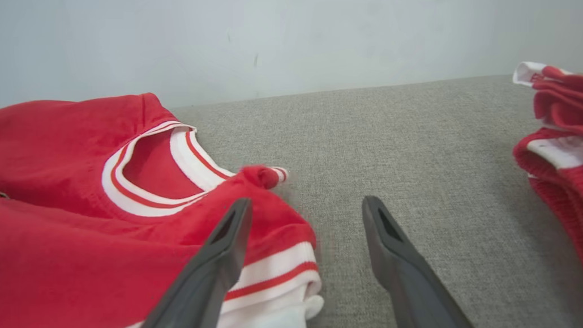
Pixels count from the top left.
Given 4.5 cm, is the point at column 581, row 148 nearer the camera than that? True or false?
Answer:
false
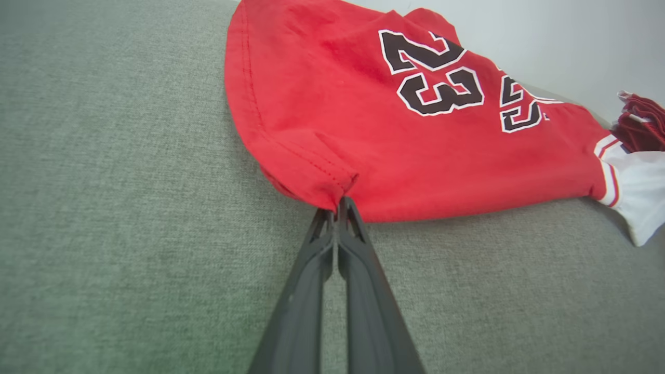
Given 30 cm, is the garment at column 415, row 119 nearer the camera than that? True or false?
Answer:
true
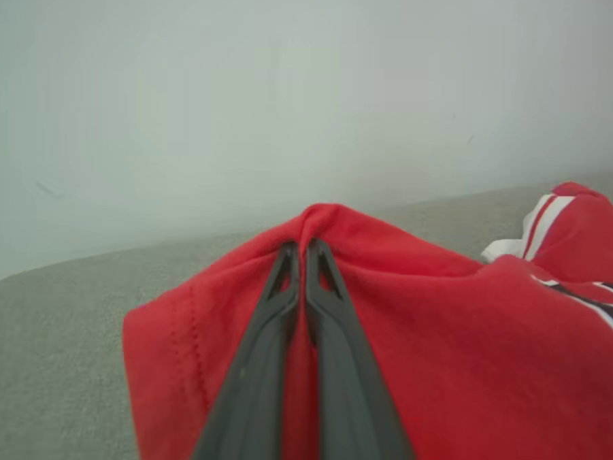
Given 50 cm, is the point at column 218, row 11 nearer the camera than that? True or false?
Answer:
true
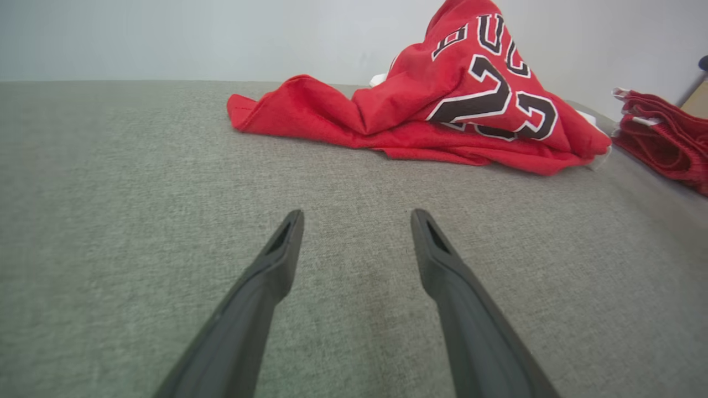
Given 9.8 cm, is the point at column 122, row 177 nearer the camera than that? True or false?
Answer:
false
